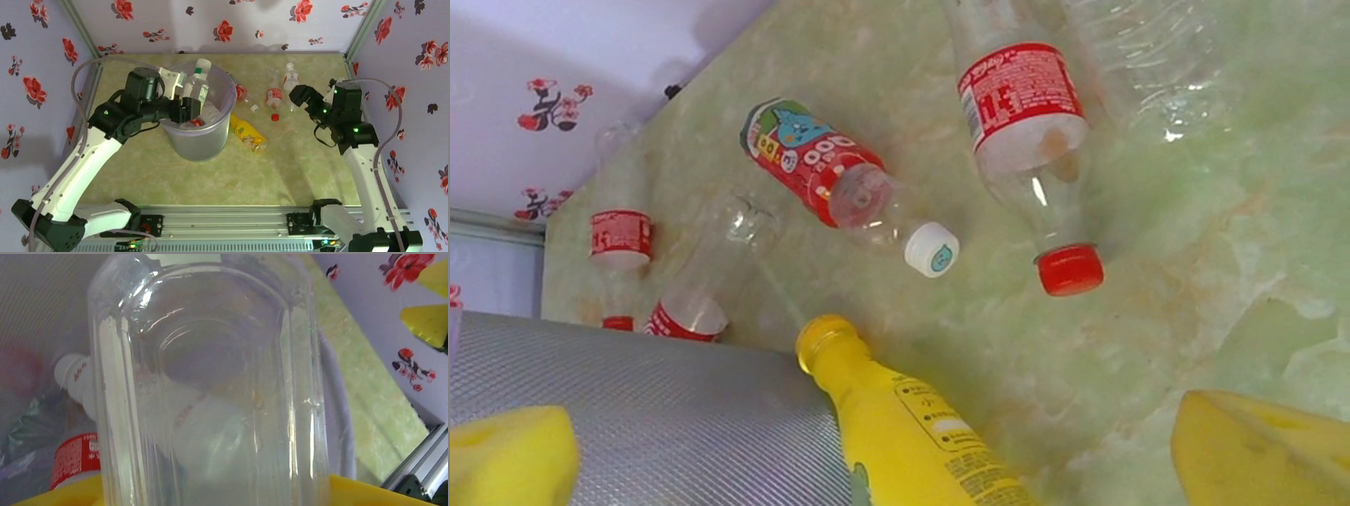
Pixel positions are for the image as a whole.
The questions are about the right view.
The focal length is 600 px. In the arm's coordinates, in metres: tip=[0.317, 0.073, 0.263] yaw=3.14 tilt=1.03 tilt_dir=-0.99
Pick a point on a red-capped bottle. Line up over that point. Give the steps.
Red-capped bottle: at (1026, 122)
Going straight down, the gripper lands at: (1258, 412)
Gap right in the picture ≈ -0.060 m
Gap up in the picture ≈ 0.143 m
Picture right, in the arm's axes = (cos(yaw), sin(yaw)) = (cos(3.14), sin(3.14)) = (-1.000, 0.002)
Picture up, in the arm's axes = (-sin(yaw), cos(yaw)) = (-0.002, -1.000)
Move = gap right × picture right + gap up × picture up = -0.060 × (-1.000, 0.002) + 0.143 × (-0.002, -1.000) = (0.060, -0.143) m
Target = tip + move = (0.317, 0.073) + (0.060, -0.143) = (0.377, -0.070) m
Length of the move = √(0.060² + (-0.143)²) = 0.155 m
Lined up before moving (within 0.02 m)? 0.155 ≥ 0.02, so no
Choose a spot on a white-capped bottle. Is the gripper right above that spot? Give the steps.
White-capped bottle: at (826, 168)
Going straight down, the gripper lands at: (1258, 412)
Gap right in the picture ≈ -0.204 m
Gap up in the picture ≈ 0.160 m
Picture right, in the arm's axes = (cos(yaw), sin(yaw)) = (cos(3.14), sin(3.14)) = (-1.000, 0.002)
Picture up, in the arm's axes = (-sin(yaw), cos(yaw)) = (-0.002, -1.000)
Move = gap right × picture right + gap up × picture up = -0.204 × (-1.000, 0.002) + 0.160 × (-0.002, -1.000) = (0.204, -0.160) m
Target = tip + move = (0.317, 0.073) + (0.204, -0.160) = (0.521, -0.087) m
Length of the move = √(0.204² + (-0.160)²) = 0.259 m
Lined up (within 0.02 m)? 0.259 ≥ 0.02, so no
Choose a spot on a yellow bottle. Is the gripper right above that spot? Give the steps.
Yellow bottle: at (936, 457)
Going straight down, the gripper lands at: (1258, 412)
Gap right in the picture ≈ -0.131 m
Gap up in the picture ≈ -0.017 m
Picture right, in the arm's axes = (cos(yaw), sin(yaw)) = (cos(3.14), sin(3.14)) = (-1.000, 0.002)
Picture up, in the arm's axes = (-sin(yaw), cos(yaw)) = (-0.002, -1.000)
Move = gap right × picture right + gap up × picture up = -0.131 × (-1.000, 0.002) + (-0.017) × (-0.002, -1.000) = (0.131, 0.017) m
Target = tip + move = (0.317, 0.073) + (0.131, 0.017) = (0.448, 0.090) m
Length of the move = √(0.131² + 0.017²) = 0.132 m
Lined up (within 0.02 m)? 0.132 ≥ 0.02, so no
